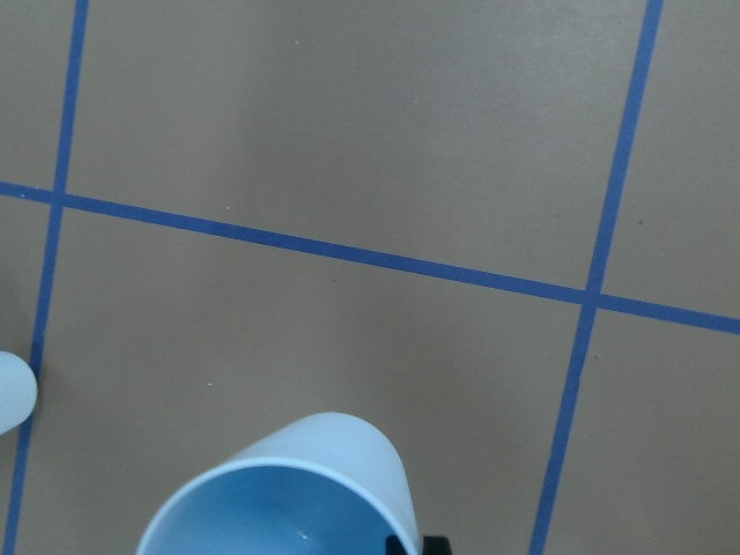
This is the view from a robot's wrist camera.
Query: distance from camera to point [193, 472]? Give it in m.
Result: 0.403 meters from the camera.
Query: How long would a straight line from point [379, 271] to point [140, 306] be? Give it in m.
Result: Best guess: 0.181 meters.
Query: Point [564, 273] is how far from the camera? Give it in m.
Result: Somewhere near 0.368 meters.
Query: What is the distance between the camera and point [689, 231]? Give it in m.
Result: I'd estimate 0.358 meters.
Query: If I'm looking through this camera, how far away is point [140, 306]? Give it in m.
Result: Approximately 0.400 meters.
Query: How far apart, point to point, are point [163, 287] and point [193, 472]? Give it in m.
Result: Close to 0.141 meters.
Query: Work out how far point [353, 310] is from the camera's viewpoint. Give it in m.
Result: About 0.384 meters.
